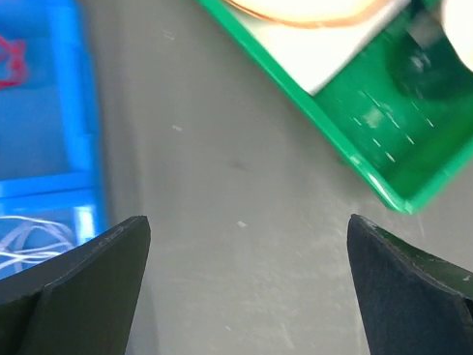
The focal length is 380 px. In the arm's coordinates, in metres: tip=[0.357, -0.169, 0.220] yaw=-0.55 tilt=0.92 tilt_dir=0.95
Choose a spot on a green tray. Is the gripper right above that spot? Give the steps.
Green tray: pixel (406, 146)
Where the gripper would land: (230, 206)
Gap right in the picture ≈ 0.166 m
Gap up in the picture ≈ 0.055 m
Picture right, in the arm's axes = (cos(yaw), sin(yaw)) = (cos(-0.55), sin(-0.55)) = (0.853, -0.523)
Picture up, in the arm's axes = (-sin(yaw), cos(yaw)) = (0.523, 0.853)
Move = gap right * picture right + gap up * picture up = 0.166 * (0.853, -0.523) + 0.055 * (0.523, 0.853) = (0.170, -0.040) m
New position = tip + move = (0.357, -0.169) + (0.170, -0.040) = (0.527, -0.209) m
Distance to move = sqrt(0.170^2 + (-0.040)^2) = 0.175 m
Lined up (within 0.02 m)? 0.175 >= 0.02, so no
